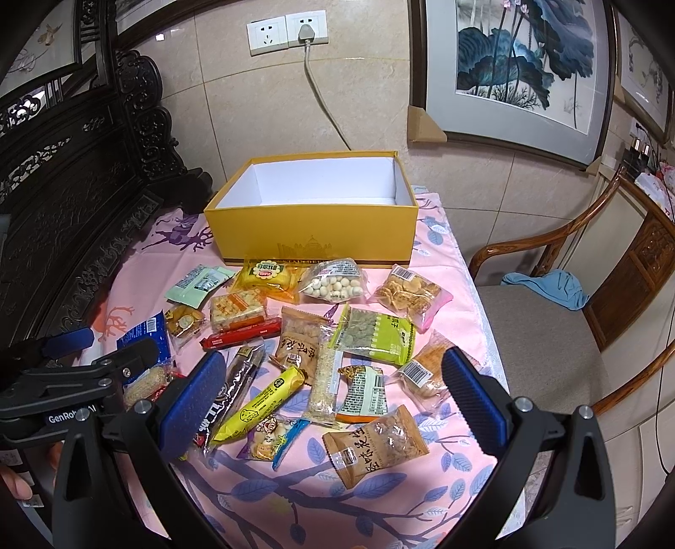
### the depth at the yellow box located at [312, 236] (inches)?
15.0

### The brown packet located at [376, 444] vs the spot at [346, 324]: is the first one farther from the camera?
no

### Find the distance between the snacks located at [321, 338] and the camera. Give it in inches.
12.6

### closer one? the spot at [347, 246] / the spot at [287, 452]
spot at [287, 452]

